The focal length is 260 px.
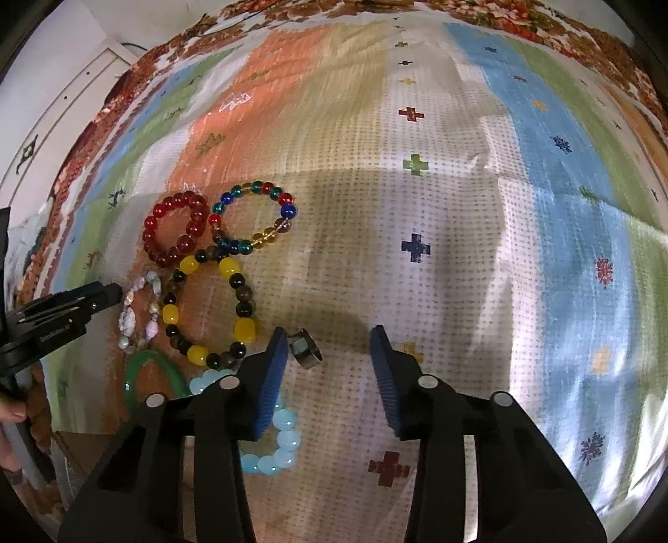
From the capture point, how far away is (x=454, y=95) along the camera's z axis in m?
0.163

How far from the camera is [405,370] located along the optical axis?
0.083 meters

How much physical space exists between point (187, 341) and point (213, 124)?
223 millimetres

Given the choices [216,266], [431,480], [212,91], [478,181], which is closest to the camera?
[431,480]

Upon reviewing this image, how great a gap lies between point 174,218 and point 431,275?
0.647 ft

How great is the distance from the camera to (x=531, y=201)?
0.398 feet

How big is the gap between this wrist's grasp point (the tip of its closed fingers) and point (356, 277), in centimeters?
3.6

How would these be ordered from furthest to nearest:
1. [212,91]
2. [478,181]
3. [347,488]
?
1. [212,91]
2. [478,181]
3. [347,488]

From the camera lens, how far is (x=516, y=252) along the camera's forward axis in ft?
0.377

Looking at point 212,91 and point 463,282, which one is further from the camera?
point 212,91

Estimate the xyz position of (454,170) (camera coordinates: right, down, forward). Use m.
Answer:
(0.076, -0.065, 0.139)

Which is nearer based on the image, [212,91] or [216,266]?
[216,266]

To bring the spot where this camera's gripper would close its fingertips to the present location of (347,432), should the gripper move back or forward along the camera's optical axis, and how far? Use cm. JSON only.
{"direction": "back", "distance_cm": 2.3}

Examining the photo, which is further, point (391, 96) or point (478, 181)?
point (391, 96)

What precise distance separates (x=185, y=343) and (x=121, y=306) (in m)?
0.093

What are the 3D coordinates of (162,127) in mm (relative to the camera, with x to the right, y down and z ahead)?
(-244, -209, 263)

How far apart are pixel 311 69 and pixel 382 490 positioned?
37.1 centimetres

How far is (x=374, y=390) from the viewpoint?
0.112m

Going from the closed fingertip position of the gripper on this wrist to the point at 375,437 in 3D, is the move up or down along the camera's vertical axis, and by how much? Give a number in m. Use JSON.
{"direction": "down", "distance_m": 0.041}

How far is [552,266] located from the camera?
0.354 ft

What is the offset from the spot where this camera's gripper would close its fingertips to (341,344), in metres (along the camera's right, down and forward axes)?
(0.003, -0.002, -0.006)

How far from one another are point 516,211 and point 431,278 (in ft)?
0.237

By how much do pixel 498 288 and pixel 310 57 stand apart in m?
0.333

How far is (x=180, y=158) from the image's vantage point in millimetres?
214

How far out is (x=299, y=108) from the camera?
19.5cm

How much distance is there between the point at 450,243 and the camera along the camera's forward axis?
0.414 feet

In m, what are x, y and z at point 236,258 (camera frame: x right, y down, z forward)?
(-0.060, -0.009, 0.153)
